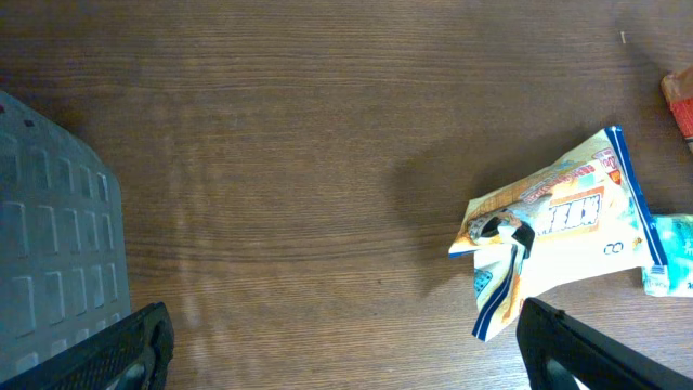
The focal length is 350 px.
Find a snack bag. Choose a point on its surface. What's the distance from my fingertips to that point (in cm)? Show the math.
Where the fingertips would meet: pixel (344, 320), depth ≈ 9.5 cm
Snack bag: pixel (559, 229), depth ≈ 29.7 cm
Forward = object depth − fingertip depth = 29.7 − 9.5 = 20.2 cm
Right of the fingertips ≈ 18.1 cm
Down from the fingertips ≈ -0.5 cm
Distance = √(forward² + right² + down²) = √(20.2² + 18.1² + (-0.5)²) = 27.1 cm
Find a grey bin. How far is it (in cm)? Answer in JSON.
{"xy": [63, 272], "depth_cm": 21.4}
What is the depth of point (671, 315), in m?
0.34
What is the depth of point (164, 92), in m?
0.33
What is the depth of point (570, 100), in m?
0.36
